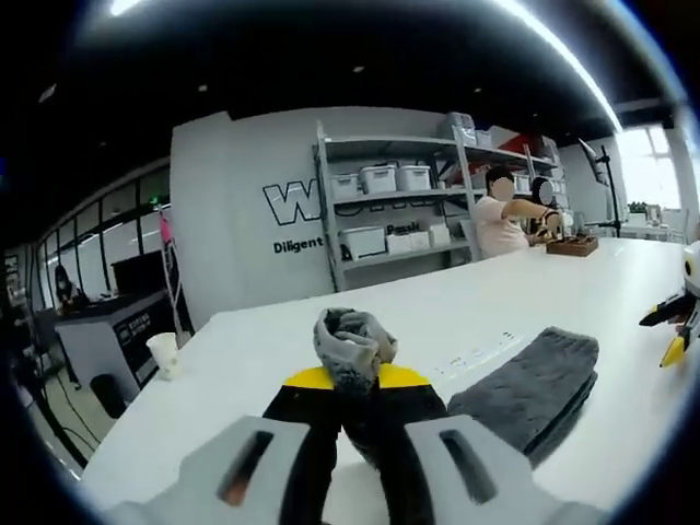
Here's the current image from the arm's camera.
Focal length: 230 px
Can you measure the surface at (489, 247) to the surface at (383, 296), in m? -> 1.005 m
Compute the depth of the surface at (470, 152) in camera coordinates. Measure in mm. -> 2383 mm
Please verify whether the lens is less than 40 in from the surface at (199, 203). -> no
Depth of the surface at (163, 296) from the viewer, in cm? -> 177.1 cm
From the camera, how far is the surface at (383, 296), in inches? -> 29.1 in
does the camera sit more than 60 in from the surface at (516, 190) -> yes
